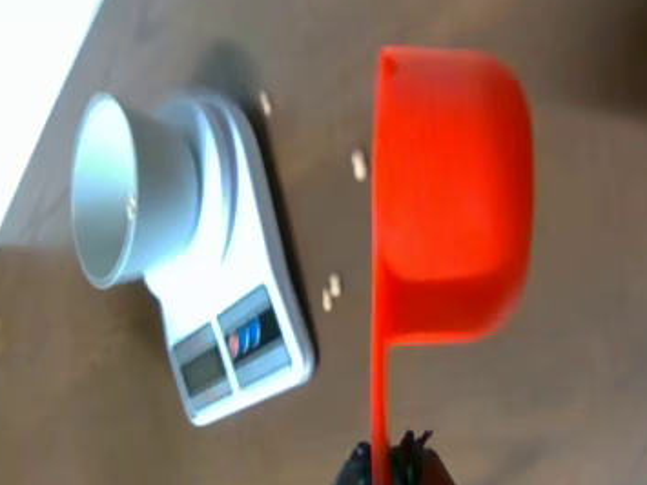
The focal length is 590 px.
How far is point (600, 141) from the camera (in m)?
0.22
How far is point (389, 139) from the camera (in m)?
0.10
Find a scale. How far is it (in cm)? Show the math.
Location: (241, 354)
Opposite edges: (146, 117), (226, 415)
Size in the image = sqrt((226 - 146)^2 + (415 - 117)^2) = 309 px
Actual size: about 19.9 cm
Distance = focal length * actual size / size in the image = 590 * 19.9 / 309 = 38.0 cm
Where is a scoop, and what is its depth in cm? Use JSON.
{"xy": [451, 121], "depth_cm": 10.0}
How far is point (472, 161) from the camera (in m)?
0.10
